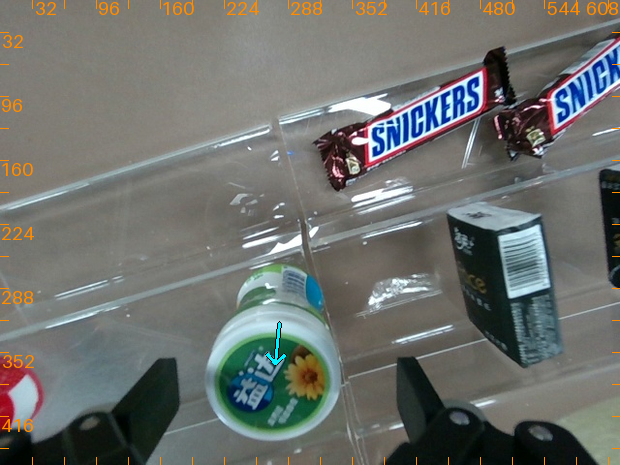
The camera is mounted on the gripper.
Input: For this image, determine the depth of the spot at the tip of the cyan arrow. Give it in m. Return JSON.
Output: {"estimate_m": 0.146}
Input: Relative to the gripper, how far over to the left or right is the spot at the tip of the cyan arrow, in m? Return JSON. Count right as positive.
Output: {"right_m": -0.005}
